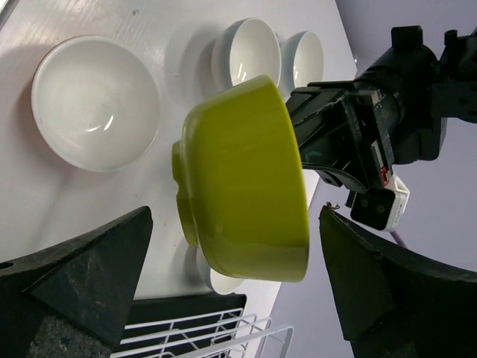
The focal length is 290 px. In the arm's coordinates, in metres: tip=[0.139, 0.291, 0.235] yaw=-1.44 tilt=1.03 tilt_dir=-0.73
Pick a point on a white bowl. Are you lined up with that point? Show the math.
White bowl: pixel (95, 92)
Where the gripper would land, going straight down: (79, 162)
Gap right in the picture ≈ 0.041 m
Gap up in the picture ≈ 0.059 m
Picture right, in the arm's axes = (cos(yaw), sin(yaw)) = (cos(-1.44), sin(-1.44)) = (0.130, -0.991)
Picture up, in the arm's axes = (-sin(yaw), cos(yaw)) = (0.991, 0.130)
Move = gap right * picture right + gap up * picture up = 0.041 * (0.130, -0.991) + 0.059 * (0.991, 0.130) = (0.064, -0.033) m
New position = tip + move = (0.139, 0.291) + (0.064, -0.033) = (0.203, 0.258) m
Distance to move = sqrt(0.064^2 + (-0.033)^2) = 0.072 m
Lined up (within 0.02 m)? 0.072 >= 0.02, so no
